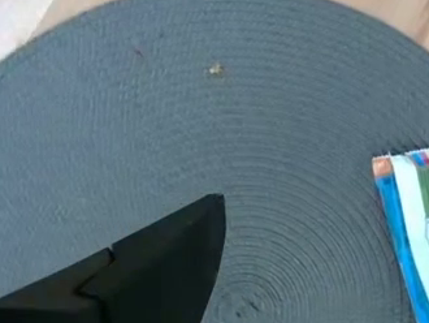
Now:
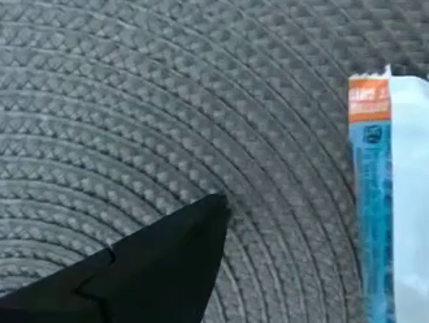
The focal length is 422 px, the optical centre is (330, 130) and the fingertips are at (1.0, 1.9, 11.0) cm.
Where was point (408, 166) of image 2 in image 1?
[405, 191]
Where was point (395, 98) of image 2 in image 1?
[394, 164]
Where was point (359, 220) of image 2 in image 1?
[387, 218]
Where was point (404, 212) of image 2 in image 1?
[407, 210]
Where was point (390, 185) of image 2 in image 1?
[399, 200]
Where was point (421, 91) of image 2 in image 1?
[404, 160]
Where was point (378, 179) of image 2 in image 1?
[393, 198]
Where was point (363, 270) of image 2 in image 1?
[393, 239]
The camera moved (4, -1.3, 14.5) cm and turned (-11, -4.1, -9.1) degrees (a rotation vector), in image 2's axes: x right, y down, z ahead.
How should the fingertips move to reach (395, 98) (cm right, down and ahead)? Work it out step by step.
Match in image 1: (394, 164)
Lens distortion: small, but the parallax is too slight for a reliable depth
Depth: about 9.9 cm
Right of the camera = (x - centre x) * depth / focal length = (395 - 330) * 9.9 / 422 = 1.5 cm
Down from the camera = (y - centre y) * depth / focal length = (98 - 130) * 9.9 / 422 = -0.8 cm
From the fingertips = (right, down, depth) - fingertips = (1.5, -0.8, 9.9) - (1.0, 1.9, 11.0) = (0.5, -2.7, -1.1) cm
Would closing now pinch that exact spot? no
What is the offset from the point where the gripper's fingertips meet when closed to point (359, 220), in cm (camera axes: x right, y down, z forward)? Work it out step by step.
Match in image 1: (387, 218)
Lens distortion: small
Without the rotation = (387, 218) rotated by (11, 4.1, 9.1) degrees = (408, 147)
Parallax in y = 147 - 220 = -73 px
Pixels from centre = 147 - 130 = 17 px
Depth = (focal length * move down - pixels from centre * move ahead) / parallax = (422 * (-1.3) - 17 * 14.5) / (-73) = (-548.6 - 246.5) / (-73) = -795.1 / (-73) = 10.9 cm
Right of the camera = (x - centre x) * depth / focal length = (359 - 330) * 10.9 / 422 = 0.7 cm
Down from the camera = (y - centre y) * depth / focal length = (220 - 130) * 10.9 / 422 = 2.3 cm
From the fingertips = (right, down, depth) - fingertips = (0.7, 2.3, 10.9) - (1.0, 1.9, 11.0) = (-0.3, 0.4, -0.1) cm
Would closing now pinch that exact spot? yes
